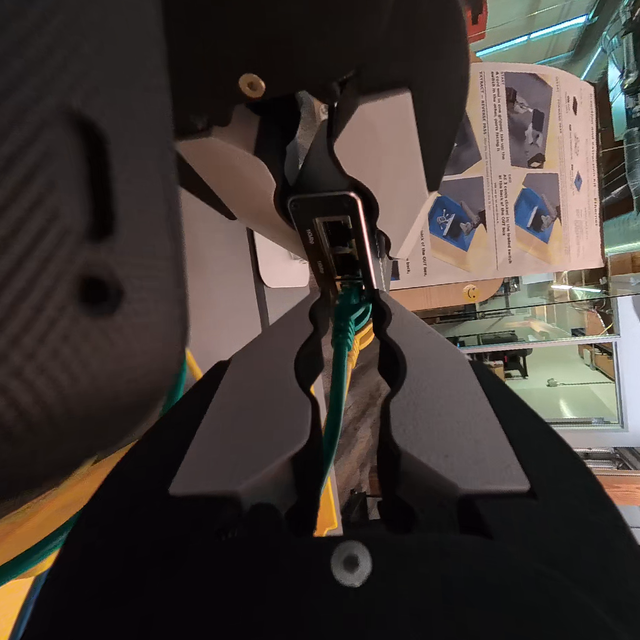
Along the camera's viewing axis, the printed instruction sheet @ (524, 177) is 44.7 centimeters out.
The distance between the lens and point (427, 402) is 8.0 centimeters.
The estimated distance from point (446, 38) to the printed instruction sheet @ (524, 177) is 47.4 centimeters.
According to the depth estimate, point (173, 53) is 7.9 centimeters from the camera.
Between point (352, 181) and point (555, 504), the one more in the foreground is point (555, 504).
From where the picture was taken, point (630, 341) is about 312.1 centimeters away.
